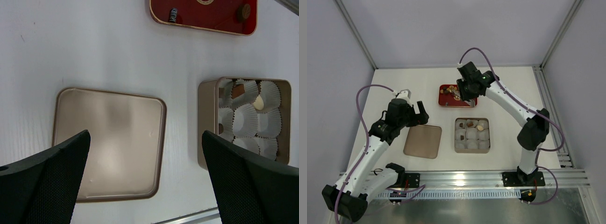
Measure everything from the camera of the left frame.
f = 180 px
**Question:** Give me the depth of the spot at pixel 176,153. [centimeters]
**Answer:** 35.7 centimeters

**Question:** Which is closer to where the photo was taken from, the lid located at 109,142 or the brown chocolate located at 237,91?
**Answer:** The lid

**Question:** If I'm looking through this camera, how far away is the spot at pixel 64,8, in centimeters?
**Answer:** 28.7 centimeters

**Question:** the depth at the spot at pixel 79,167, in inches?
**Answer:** 5.0 inches

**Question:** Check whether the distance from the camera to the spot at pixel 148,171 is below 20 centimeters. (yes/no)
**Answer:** No

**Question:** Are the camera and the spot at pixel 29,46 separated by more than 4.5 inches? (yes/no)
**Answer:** Yes

